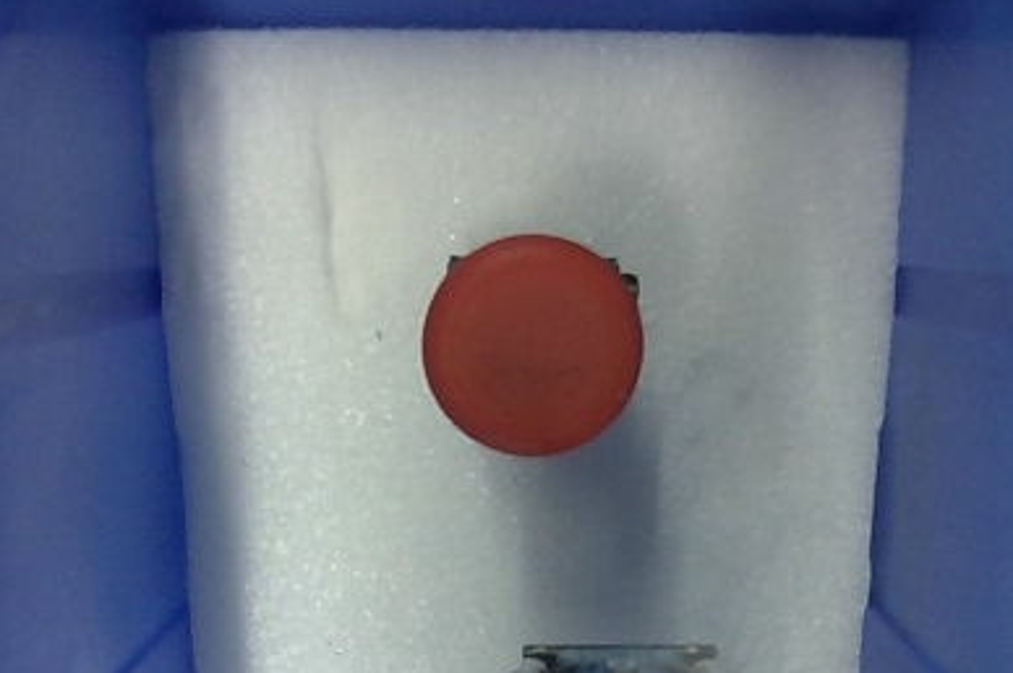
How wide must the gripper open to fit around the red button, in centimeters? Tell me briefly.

4cm wide.

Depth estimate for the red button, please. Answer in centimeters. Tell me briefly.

The camera is 22cm from the red button.

